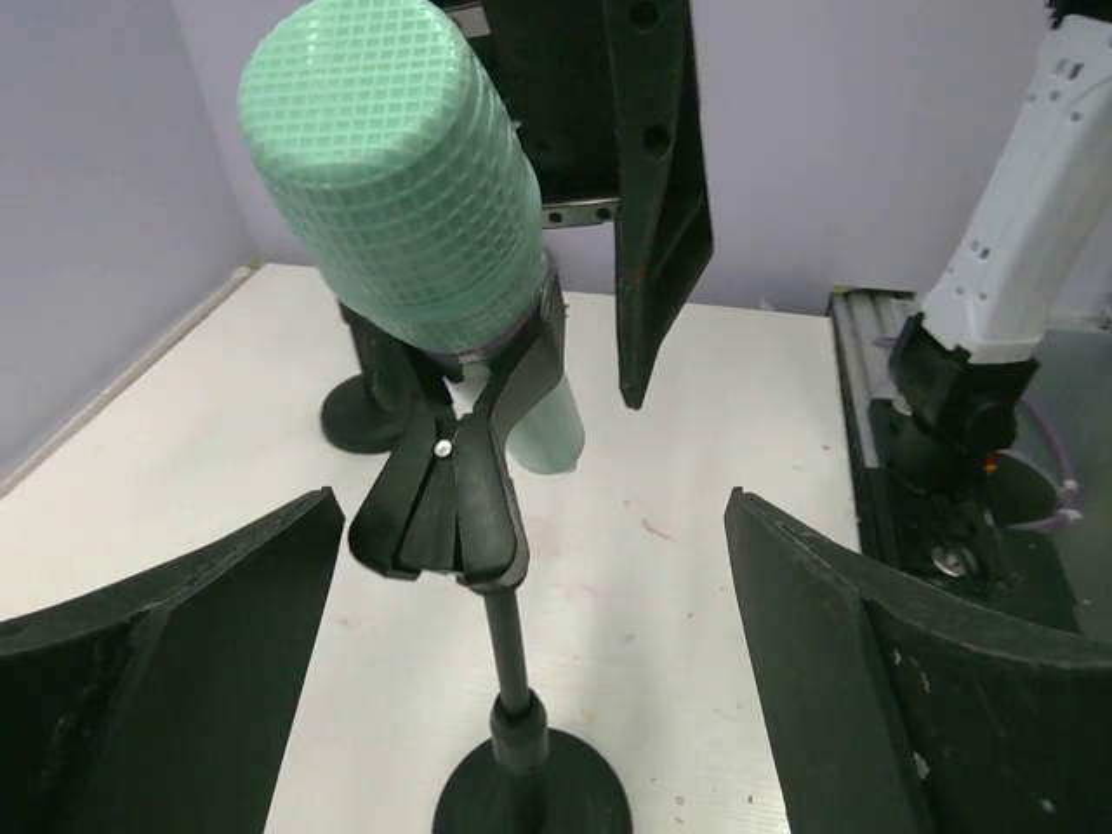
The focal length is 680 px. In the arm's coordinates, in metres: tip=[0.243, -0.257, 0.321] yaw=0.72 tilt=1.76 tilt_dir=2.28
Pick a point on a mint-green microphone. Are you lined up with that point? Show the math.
Mint-green microphone: at (391, 164)
Where the gripper would land, going straight down: (533, 533)
Error right in the image ≈ -0.015 m
Error up in the image ≈ -0.003 m
Image right, in the arm's axes = (cos(yaw), sin(yaw)) = (cos(0.72), sin(0.72)) = (0.752, 0.659)
Image up, in the arm's axes = (-sin(yaw), cos(yaw)) = (-0.659, 0.752)
Move = error right × image right + error up × image up = -0.015 × (0.752, 0.659) + (-0.003) × (-0.659, 0.752) = (-0.009, -0.012) m
New position = tip + move = (0.243, -0.257) + (-0.009, -0.012) = (0.234, -0.269) m
Length of the move = √((-0.009)² + (-0.012)²) = 0.015 m
Lined up (within 0.02 m)? 0.015 < 0.02, so yes
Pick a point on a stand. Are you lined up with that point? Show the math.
Stand: at (530, 781)
Where the gripper would land, going straight down: (533, 533)
Error right in the image ≈ -0.018 m
Error up in the image ≈ 0.040 m, after correcting for the viewing angle (in raw pixels, the point is below the landing spot)
Image right, in the arm's axes = (cos(yaw), sin(yaw)) = (cos(0.72), sin(0.72)) = (0.752, 0.659)
Image up, in the arm's axes = (-sin(yaw), cos(yaw)) = (-0.659, 0.752)
Move = error right × image right + error up × image up = -0.018 × (0.752, 0.659) + 0.040 × (-0.659, 0.752) = (-0.040, 0.018) m
New position = tip + move = (0.243, -0.257) + (-0.040, 0.018) = (0.203, -0.239) m
Length of the move = √((-0.040)² + 0.018²) = 0.044 m
Lined up (within 0.02 m)? 0.044 ≥ 0.02, so no
